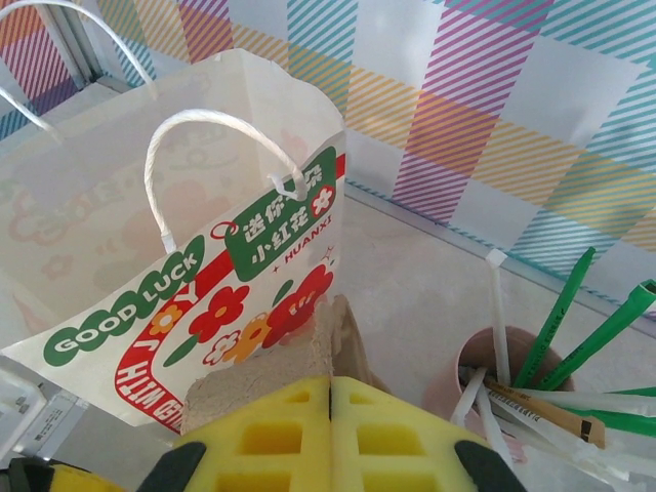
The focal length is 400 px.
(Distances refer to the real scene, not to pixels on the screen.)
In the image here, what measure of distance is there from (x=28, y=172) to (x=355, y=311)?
336 millimetres

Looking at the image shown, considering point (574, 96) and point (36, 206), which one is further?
point (574, 96)

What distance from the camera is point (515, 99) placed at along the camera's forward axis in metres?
0.397

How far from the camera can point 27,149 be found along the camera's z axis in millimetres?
239

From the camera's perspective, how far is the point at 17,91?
66.0 centimetres

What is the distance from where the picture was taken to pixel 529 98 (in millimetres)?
390

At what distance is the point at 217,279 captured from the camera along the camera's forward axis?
232 millimetres

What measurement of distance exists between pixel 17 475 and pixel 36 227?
15.9 centimetres

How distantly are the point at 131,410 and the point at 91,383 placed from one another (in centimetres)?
5.6

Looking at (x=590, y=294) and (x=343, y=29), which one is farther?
(x=590, y=294)

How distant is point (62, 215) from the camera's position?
0.273 meters

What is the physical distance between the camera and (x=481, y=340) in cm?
34.7

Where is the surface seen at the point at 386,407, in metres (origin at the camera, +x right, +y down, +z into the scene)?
(0.012, 0.030, 0.074)

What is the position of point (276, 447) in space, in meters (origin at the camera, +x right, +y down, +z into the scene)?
(-0.008, 0.036, 0.071)

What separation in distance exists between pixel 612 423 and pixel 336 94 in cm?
42.8

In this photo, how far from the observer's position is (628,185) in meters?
0.399

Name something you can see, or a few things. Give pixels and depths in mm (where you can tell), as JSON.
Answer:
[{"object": "cardboard cup carrier", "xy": [257, 384]}, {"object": "pink pot", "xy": [482, 370], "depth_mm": 361}, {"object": "paper bag", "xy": [155, 257]}]

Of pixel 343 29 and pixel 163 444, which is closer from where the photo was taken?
pixel 163 444
